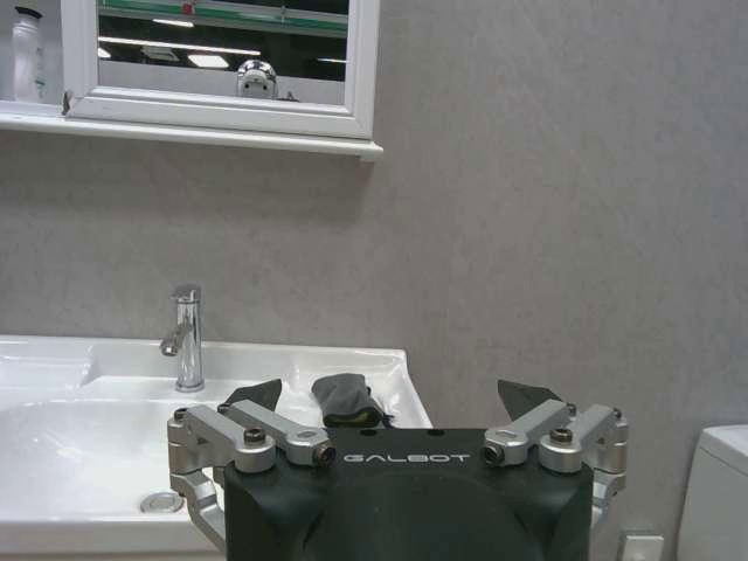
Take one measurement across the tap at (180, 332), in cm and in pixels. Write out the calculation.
Actual size ≈ 18.8 cm
Opposite edges: (179, 287), (183, 391)
Size in pixels = √((183 − 179)² + (391 − 287)²) = 104 px
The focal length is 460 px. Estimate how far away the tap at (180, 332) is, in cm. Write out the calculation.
Distance = focal length × actual size / size in pixels = 460 × 18.8 / 104 = 83.2 cm
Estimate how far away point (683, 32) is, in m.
0.852
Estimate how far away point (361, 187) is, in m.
0.846
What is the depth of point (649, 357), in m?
0.954
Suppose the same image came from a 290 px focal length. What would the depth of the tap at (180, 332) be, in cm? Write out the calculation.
Distance = focal length × actual size / size in pixels = 290 × 18.8 / 104 = 52.4 cm
